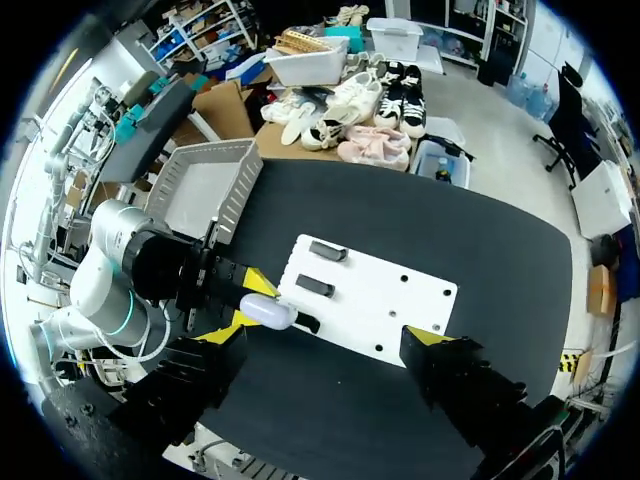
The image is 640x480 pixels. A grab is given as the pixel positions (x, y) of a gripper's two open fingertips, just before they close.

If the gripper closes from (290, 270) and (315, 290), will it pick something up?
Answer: No

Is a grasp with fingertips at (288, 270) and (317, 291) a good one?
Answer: No

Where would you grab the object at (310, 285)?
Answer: [[313, 298], [322, 275]]

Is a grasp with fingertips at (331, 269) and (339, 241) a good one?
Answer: Yes

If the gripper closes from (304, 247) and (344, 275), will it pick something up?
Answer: No

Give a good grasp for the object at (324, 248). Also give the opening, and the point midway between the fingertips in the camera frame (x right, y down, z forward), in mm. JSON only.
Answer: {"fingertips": [[326, 265], [334, 243]], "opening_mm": 41, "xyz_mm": [10, 5, 360]}

